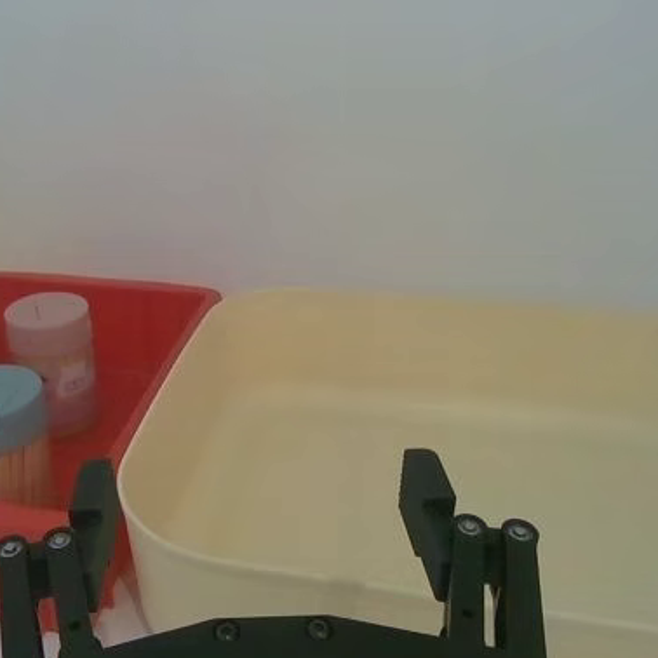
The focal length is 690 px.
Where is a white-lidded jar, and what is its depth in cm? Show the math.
Position in the image: (46, 324)
Edge pixels: (44, 292), (62, 434)
Size in pixels = √((62 − 44)² + (434 − 292)²) = 143 px
True size ≈ 8.7 cm
Depth = focal length × true size / size in pixels = 690 × 8.7 / 143 = 42.0 cm
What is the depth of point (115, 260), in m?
0.548
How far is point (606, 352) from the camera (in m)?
0.431
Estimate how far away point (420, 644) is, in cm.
10.8
